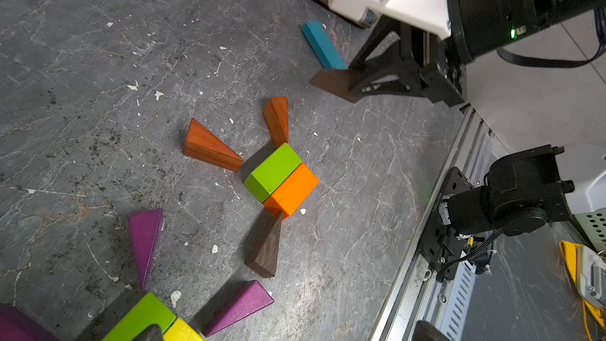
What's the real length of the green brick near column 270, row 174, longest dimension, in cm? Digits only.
6.5

